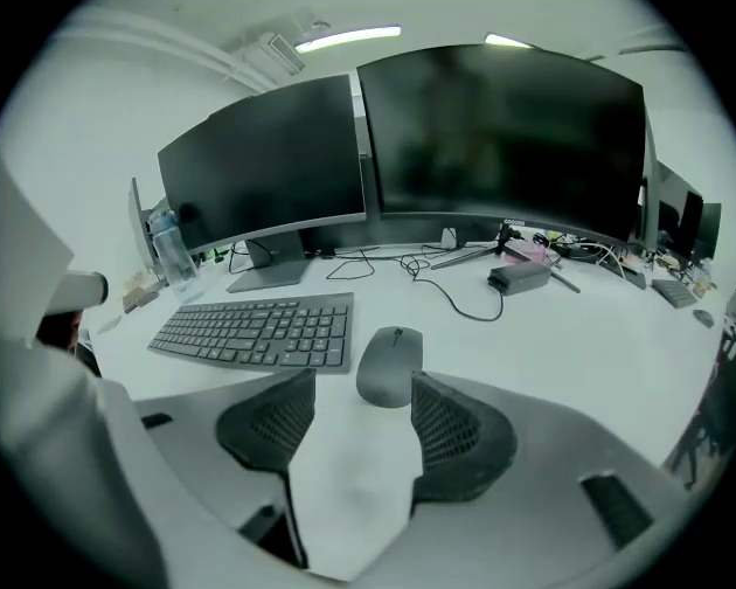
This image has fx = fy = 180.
distance camera pixel (x=434, y=438)
[A] 0.074m
[B] 0.119m
[C] 0.308m
[D] 0.192m
Answer: A
Depth estimate for pixel (x=379, y=185), please.
[A] 0.531m
[B] 0.758m
[C] 1.081m
[D] 0.373m
Answer: D
Tell me the distance from the camera to pixel (x=419, y=182).
[A] 0.173m
[B] 0.335m
Answer: B
Work out how far pixel (x=320, y=131) is from pixel (x=507, y=367).
[A] 1.030m
[B] 0.498m
[C] 2.129m
Answer: B
Report the point-to-point distance between pixel (x=434, y=438) and pixel (x=248, y=163).
[A] 0.134m
[B] 0.262m
[C] 0.069m
[D] 0.512m
Answer: D
Of pixel (x=507, y=367) and pixel (x=354, y=272), which has the smaller depth?
[A] pixel (x=507, y=367)
[B] pixel (x=354, y=272)
Answer: A
Estimate depth: pixel (x=320, y=131).
[A] 0.272m
[B] 0.503m
Answer: A
